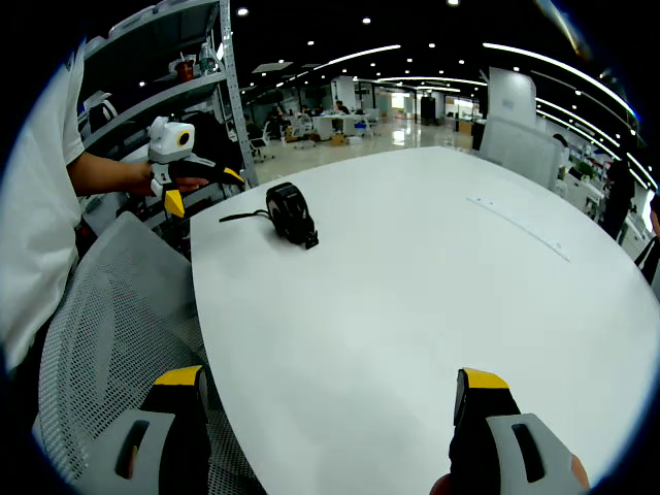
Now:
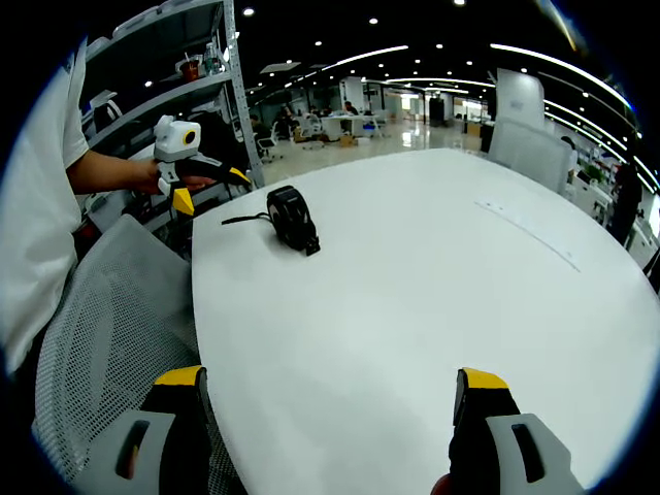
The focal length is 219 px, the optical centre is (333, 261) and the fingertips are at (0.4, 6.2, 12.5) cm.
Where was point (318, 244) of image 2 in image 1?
[317, 238]
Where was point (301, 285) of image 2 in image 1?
[300, 280]
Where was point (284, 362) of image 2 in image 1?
[282, 359]
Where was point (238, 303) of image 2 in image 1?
[241, 297]
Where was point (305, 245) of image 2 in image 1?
[304, 239]
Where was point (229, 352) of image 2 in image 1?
[230, 347]
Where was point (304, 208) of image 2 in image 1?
[303, 204]
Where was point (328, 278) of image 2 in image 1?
[328, 271]
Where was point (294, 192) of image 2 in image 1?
[293, 188]
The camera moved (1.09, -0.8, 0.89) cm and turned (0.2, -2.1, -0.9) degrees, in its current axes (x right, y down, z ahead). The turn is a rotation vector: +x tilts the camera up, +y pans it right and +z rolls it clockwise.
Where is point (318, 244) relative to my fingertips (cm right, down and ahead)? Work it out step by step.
Match in image 1: (317, 238)
Lens distortion: small
With the camera's turn undone = (317, 238) rotated by (-0.2, 2.1, 0.9) degrees = (325, 239)
Disparity in x = 325 − 318 = 7 px, too small to triangulate
Estimated depth ≈ 32.8 cm
Right of the camera = (x − centre x) × depth ÷ focal length = (318 − 333) × 32.8 ÷ 219 = -2.2 cm
Down from the camera = (y − centre y) × depth ÷ focal length = (244 − 261) × 32.8 ÷ 219 = -2.5 cm
Offset = (right, down, depth) − fingertips = (-2.2, -2.5, 32.8) − (0.4, 6.2, 12.5) = (-2.6, -8.7, 20.3) cm
Is that point where the fingertips would close? no
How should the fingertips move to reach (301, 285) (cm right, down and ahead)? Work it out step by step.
Match in image 1: (300, 280)
Lens distortion: small
With the camera's turn undone = (300, 280) rotated by (-0.2, 2.1, 0.9) degrees = (308, 280)
Disparity in x = 308 − 301 = 7 px, too small to triangulate
Estimated depth ≈ 27.4 cm
Right of the camera = (x − centre x) × depth ÷ focal length = (301 − 333) × 27.4 ÷ 219 = -4.0 cm
Down from the camera = (y − centre y) × depth ÷ focal length = (285 − 261) × 27.4 ÷ 219 = 3.0 cm
Offset = (right, down, depth) − fingertips = (-4.0, 3.0, 27.4) − (0.4, 6.2, 12.5) = (-4.4, -3.2, 14.9) cm
Is that point where the fingertips would close? no
